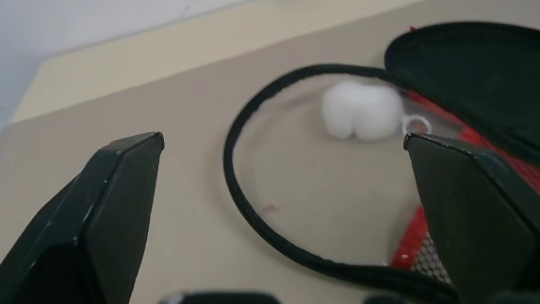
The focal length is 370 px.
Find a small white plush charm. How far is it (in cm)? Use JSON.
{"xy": [367, 111], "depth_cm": 29.4}
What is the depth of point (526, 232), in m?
0.06
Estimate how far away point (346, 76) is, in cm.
38.4
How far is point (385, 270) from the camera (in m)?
0.21
